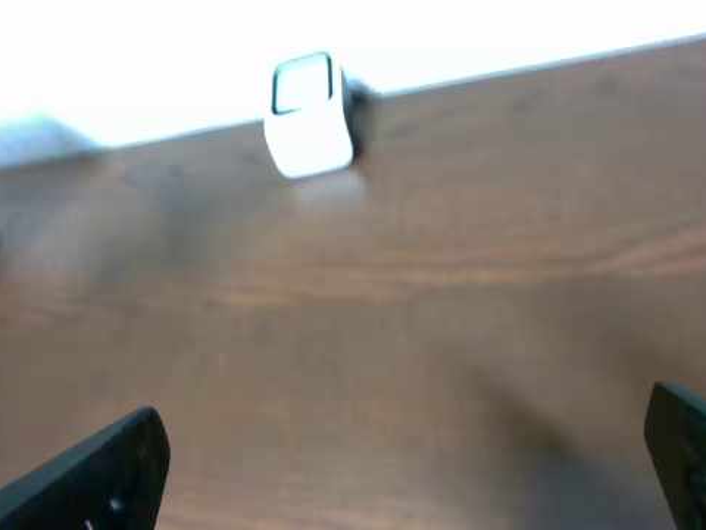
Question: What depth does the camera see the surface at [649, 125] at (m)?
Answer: 0.422 m.

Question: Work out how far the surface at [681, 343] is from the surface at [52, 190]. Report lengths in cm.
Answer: Best guess: 79.7 cm.

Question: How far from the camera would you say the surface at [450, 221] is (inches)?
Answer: That's 16.4 in.

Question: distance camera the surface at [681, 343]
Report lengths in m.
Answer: About 0.275 m.

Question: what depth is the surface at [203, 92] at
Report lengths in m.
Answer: Its depth is about 0.680 m.

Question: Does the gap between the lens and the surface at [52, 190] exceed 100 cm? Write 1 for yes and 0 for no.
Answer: 0

